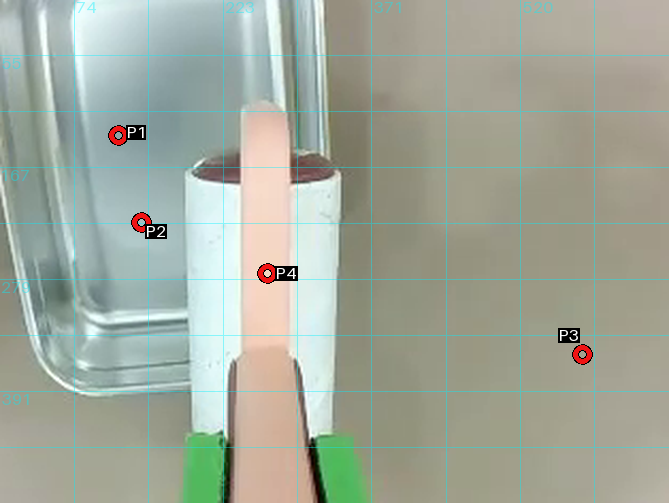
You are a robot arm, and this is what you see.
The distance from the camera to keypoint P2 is 35.0 centimeters.
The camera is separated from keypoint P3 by 41.6 centimeters.
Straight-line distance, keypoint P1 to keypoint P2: 4.2 centimeters.
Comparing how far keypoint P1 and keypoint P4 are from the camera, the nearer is keypoint P4.
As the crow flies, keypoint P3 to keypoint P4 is 29.4 centimeters.
